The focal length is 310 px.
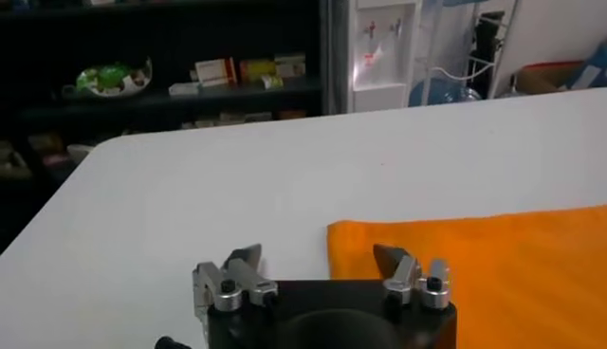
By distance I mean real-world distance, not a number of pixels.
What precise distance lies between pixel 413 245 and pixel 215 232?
15.6 centimetres

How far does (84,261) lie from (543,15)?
222.7cm

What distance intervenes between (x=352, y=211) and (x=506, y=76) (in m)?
2.051

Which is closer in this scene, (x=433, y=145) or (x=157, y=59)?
(x=433, y=145)

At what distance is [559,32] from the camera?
1.721m

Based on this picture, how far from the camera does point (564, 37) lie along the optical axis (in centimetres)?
173.9

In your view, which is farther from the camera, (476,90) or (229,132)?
(476,90)

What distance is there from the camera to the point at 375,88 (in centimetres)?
137.8

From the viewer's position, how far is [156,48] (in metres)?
1.487

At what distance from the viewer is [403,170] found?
308 mm

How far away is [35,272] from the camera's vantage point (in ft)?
0.769

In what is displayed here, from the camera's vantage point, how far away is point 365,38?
4.105 feet

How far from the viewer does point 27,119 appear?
1.322 metres

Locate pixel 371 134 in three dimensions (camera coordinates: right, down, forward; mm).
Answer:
(77, -51, 368)

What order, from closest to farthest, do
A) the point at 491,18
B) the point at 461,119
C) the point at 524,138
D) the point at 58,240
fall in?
the point at 58,240 < the point at 524,138 < the point at 461,119 < the point at 491,18

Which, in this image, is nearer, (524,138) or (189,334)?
(189,334)

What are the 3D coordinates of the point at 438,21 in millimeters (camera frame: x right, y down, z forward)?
(556, -655, 1298)

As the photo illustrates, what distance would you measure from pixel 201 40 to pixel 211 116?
14.91 inches

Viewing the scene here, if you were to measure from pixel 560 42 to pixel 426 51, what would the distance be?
88.9 cm

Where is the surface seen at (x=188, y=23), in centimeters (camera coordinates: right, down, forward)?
(-55.0, -71.7, 143.9)

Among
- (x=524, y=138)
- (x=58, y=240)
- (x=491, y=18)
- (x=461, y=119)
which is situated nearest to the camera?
(x=58, y=240)

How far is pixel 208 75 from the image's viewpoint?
4.871 ft

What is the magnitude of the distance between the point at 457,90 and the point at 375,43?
57.4 cm
